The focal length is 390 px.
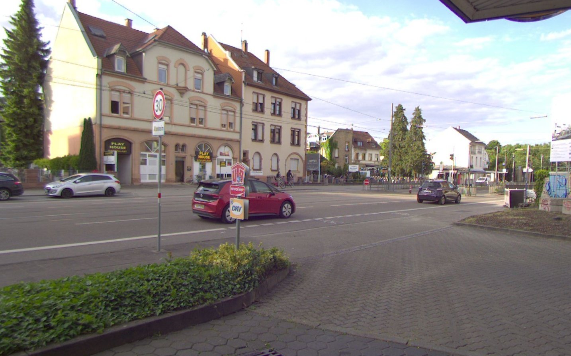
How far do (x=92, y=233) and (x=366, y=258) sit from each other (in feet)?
24.0

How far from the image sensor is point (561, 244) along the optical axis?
8987 millimetres

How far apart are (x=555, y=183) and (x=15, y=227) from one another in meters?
23.8

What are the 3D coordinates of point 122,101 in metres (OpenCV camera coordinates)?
(-15.52, -7.02, 37.70)

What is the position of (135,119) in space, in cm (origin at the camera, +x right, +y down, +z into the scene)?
(-1342, -501, 3547)

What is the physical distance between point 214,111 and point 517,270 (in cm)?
3828

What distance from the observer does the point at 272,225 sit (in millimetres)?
13072

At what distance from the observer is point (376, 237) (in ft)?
35.3

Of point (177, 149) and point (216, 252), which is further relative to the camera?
point (177, 149)

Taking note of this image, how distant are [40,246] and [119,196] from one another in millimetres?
15043

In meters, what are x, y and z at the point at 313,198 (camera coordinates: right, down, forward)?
(1.77, 1.25, 24.22)

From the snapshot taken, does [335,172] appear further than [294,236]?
Yes

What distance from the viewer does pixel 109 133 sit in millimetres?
33747

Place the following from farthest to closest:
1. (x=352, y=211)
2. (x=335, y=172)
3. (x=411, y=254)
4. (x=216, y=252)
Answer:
(x=335, y=172) → (x=352, y=211) → (x=411, y=254) → (x=216, y=252)

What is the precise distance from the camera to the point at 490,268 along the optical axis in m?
6.77

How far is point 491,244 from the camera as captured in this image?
925 cm

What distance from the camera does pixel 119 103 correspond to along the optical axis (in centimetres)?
3436

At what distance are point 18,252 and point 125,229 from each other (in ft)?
10.3

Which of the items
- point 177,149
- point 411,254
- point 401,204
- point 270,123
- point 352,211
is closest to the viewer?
point 411,254

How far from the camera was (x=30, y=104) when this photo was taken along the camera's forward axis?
130 feet

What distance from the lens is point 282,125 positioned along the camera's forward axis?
50336 mm

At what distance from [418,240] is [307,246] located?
2965mm

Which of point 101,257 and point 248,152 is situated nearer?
point 101,257
